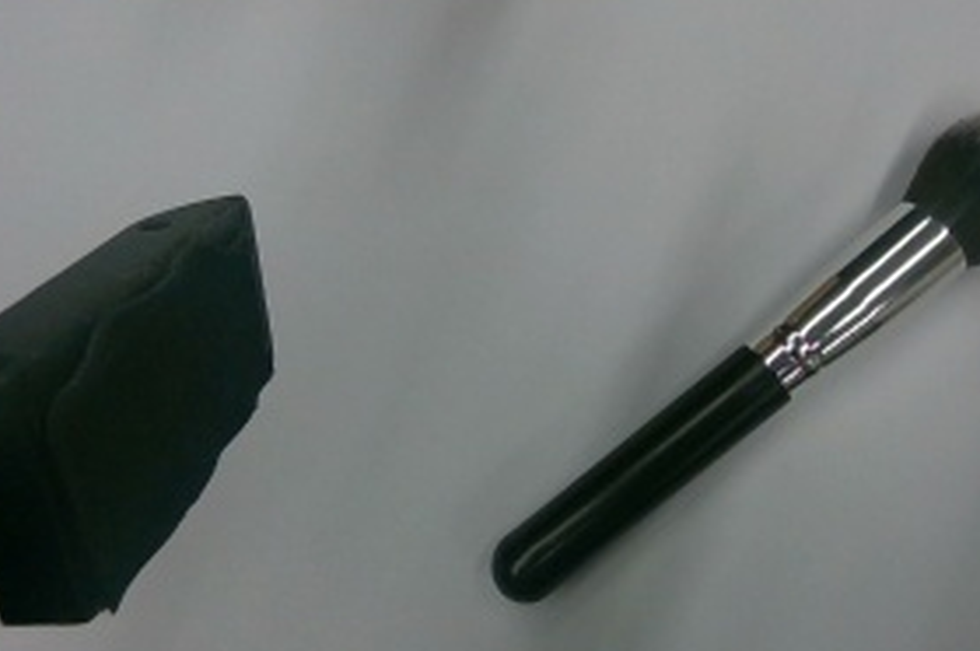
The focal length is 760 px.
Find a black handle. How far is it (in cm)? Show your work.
Location: (740, 393)
Edge pixels: (499, 586), (769, 370)
Apparent size = √((769 - 499)² + (586 - 370)²) = 346 px
True size ≈ 8.0 cm
Distance from the camera = focal length · true size / apparent size = 760 · 8.0 / 346 = 17.6 cm
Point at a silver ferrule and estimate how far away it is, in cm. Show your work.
Location: (904, 257)
Edge pixels: (764, 356), (944, 229)
Apparent size = √((944 - 764)² + (356 - 229)²) = 220 px
True size ≈ 5.0 cm
Distance from the camera = focal length · true size / apparent size = 760 · 5.0 / 220 = 17.3 cm
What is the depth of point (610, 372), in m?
0.192
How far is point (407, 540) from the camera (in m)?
0.190
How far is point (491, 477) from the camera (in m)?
0.191
